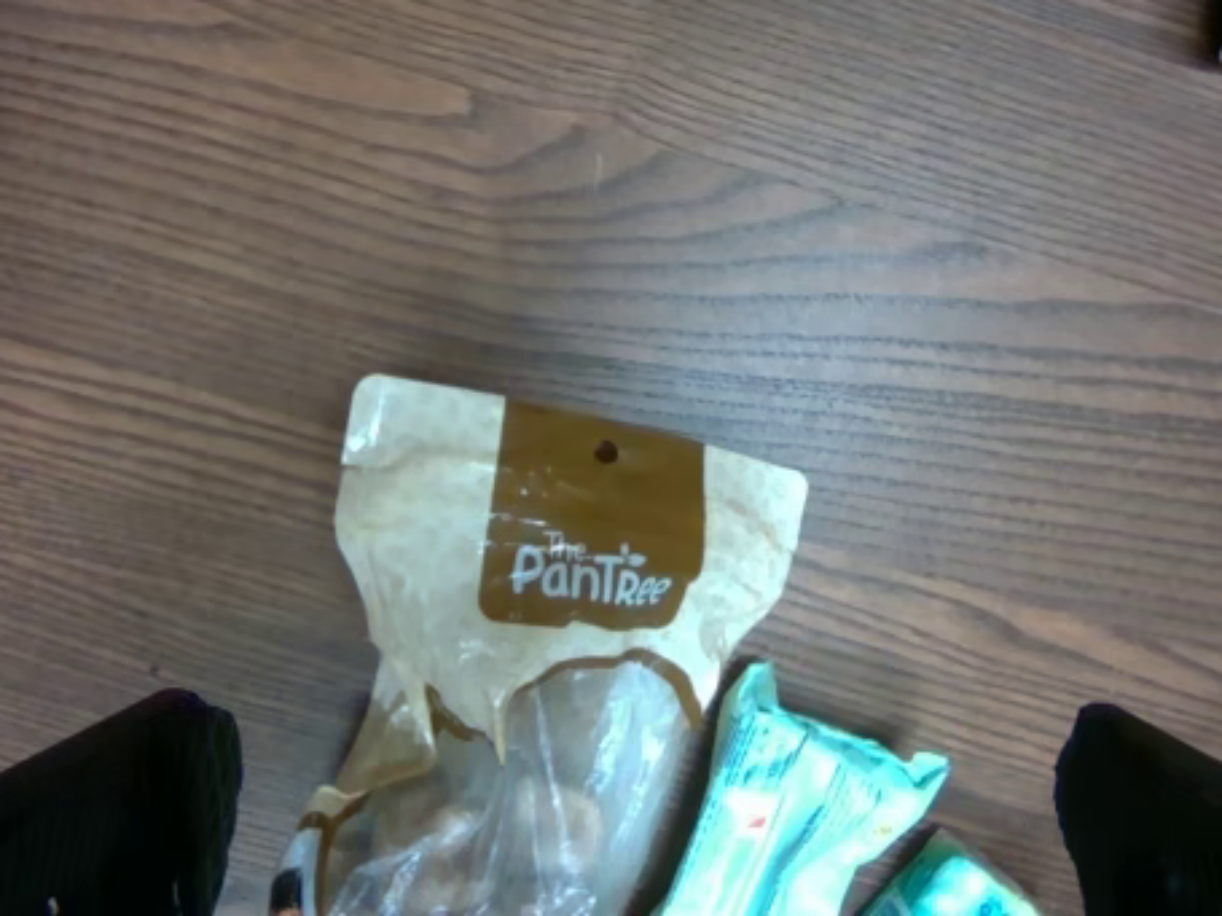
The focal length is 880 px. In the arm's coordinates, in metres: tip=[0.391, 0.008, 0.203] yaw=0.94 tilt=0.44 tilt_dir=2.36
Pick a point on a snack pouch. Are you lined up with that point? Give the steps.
Snack pouch: at (568, 543)
Where the gripper would land: (595, 541)
Offset right in the picture ≈ -0.008 m
Offset up in the picture ≈ -0.001 m
Picture right, in the arm's axes = (cos(yaw), sin(yaw)) = (cos(0.94), sin(0.94)) = (0.590, 0.808)
Picture up, in the arm's axes = (-sin(yaw), cos(yaw)) = (-0.808, 0.590)
Move = offset right × picture right + offset up × picture up = -0.008 × (0.590, 0.808) + (-0.001) × (-0.808, 0.590) = (-0.004, -0.007) m
Goal = tip + move = (0.391, 0.008) + (-0.004, -0.007) = (0.387, 0.001) m
Distance to move = √((-0.004)² + (-0.007)²) = 0.008 m
Lined up (within 0.02 m)? 0.008 < 0.02, so yes
